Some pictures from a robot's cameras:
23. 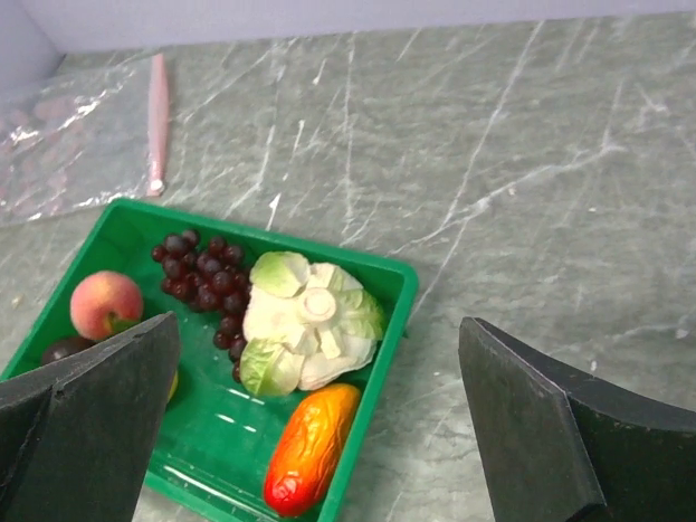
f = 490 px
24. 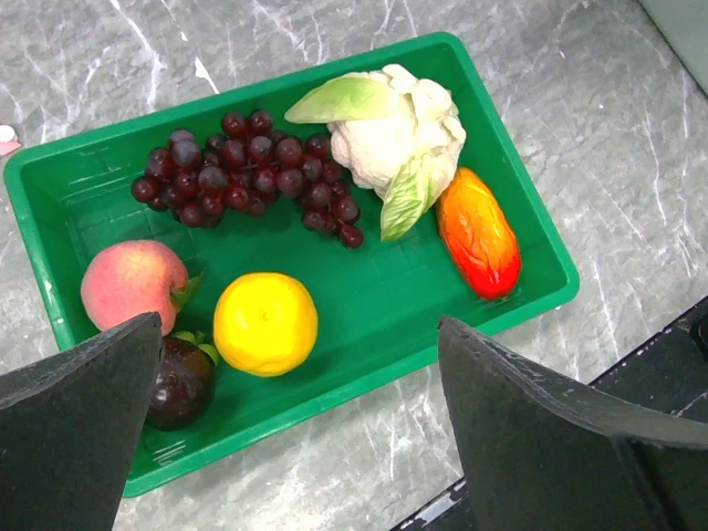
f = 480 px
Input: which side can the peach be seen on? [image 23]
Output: left
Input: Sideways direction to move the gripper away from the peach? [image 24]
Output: right
